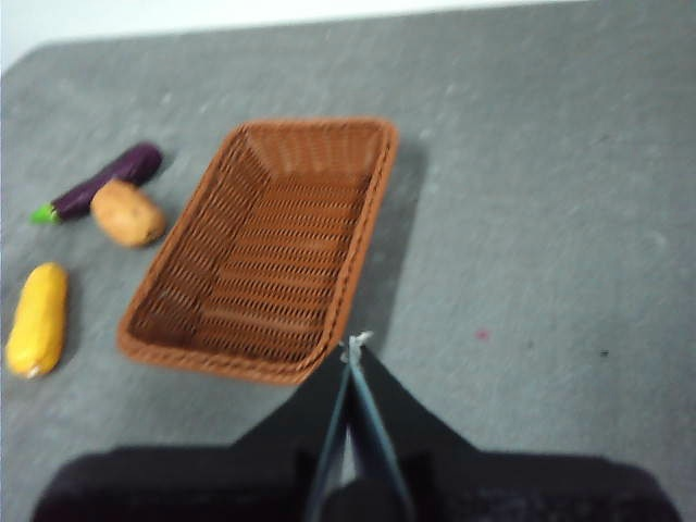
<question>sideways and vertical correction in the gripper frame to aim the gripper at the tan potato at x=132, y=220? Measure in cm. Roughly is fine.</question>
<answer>23 centimetres to the left, 7 centimetres down</answer>
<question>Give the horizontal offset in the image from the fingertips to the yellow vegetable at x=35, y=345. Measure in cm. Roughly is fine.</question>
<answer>29 centimetres to the left</answer>
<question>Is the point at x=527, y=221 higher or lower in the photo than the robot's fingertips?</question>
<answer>higher</answer>
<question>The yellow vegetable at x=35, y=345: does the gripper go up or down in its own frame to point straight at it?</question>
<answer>down</answer>
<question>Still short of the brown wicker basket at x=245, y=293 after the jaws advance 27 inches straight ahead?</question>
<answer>no</answer>
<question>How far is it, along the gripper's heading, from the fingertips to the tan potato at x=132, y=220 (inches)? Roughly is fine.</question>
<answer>about 15 inches</answer>
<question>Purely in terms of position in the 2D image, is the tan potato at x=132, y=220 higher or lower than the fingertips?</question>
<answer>higher</answer>
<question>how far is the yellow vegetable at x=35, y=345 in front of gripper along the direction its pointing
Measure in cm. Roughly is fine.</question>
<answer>about 28 centimetres</answer>
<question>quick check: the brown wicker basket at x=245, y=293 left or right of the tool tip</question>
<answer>left</answer>
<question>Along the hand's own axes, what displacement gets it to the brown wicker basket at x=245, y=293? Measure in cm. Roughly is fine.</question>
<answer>10 centimetres to the left, 13 centimetres down, 31 centimetres forward</answer>
